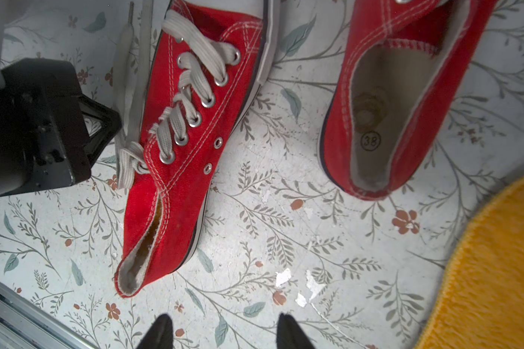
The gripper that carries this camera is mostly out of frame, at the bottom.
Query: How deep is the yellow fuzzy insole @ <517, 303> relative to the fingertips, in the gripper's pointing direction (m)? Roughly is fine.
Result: I'd say 0.06 meters.
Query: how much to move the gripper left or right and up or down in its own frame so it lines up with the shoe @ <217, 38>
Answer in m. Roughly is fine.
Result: The gripper should go 0.01 meters left and 0.10 meters up.
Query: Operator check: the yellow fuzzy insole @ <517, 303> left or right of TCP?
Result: Pretty sure it's right.
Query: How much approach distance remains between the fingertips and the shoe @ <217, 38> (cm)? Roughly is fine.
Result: About 13 centimeters.
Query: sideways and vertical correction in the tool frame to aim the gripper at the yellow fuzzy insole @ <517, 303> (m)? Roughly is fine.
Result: You'd move 0.19 meters right and 0.05 meters down.
